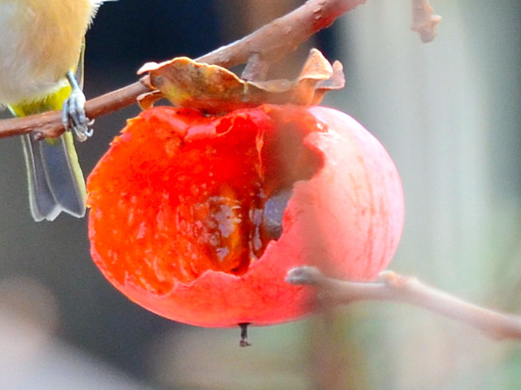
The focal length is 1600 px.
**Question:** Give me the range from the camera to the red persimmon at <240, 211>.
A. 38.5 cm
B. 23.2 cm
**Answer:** A.

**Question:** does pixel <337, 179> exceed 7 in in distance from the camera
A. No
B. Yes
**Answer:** B.

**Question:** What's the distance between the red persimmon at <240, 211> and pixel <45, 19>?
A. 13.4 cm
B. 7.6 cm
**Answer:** A.

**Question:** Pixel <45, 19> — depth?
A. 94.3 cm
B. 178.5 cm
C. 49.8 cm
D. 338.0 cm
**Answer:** C.

